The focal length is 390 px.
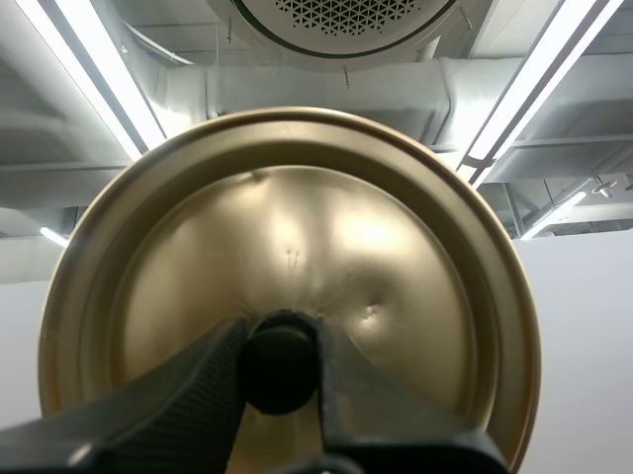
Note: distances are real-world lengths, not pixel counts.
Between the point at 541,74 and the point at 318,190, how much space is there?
1.974 metres

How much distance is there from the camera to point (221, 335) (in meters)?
0.104

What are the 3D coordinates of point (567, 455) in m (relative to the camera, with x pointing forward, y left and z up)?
(0.503, -0.321, -0.291)

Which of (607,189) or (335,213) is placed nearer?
(335,213)

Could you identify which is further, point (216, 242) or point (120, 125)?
point (120, 125)

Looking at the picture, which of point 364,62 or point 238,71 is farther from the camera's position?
point 238,71

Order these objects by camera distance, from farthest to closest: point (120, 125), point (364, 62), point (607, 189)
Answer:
point (607, 189), point (120, 125), point (364, 62)

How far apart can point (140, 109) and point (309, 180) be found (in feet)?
6.388

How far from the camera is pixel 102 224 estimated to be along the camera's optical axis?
145 millimetres

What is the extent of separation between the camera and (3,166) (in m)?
2.281

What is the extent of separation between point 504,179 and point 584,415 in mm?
2663

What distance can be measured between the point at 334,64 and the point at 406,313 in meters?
1.537

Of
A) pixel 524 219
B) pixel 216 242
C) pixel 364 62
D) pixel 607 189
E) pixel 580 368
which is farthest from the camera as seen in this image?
pixel 524 219

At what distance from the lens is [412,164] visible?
0.501 ft

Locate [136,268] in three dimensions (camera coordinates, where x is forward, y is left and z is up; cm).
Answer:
(15.3, 7.4, -1.3)

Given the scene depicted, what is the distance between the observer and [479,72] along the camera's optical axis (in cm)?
216.8

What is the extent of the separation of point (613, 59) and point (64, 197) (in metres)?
3.586

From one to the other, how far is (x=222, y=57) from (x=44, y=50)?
3.012ft

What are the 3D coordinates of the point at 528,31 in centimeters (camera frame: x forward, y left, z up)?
(212.9, -114.6, 115.0)

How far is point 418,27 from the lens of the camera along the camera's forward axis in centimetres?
138.9

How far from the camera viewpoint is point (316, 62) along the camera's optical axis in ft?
4.913

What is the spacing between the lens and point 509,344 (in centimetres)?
14.2

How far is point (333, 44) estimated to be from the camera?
1.425 metres
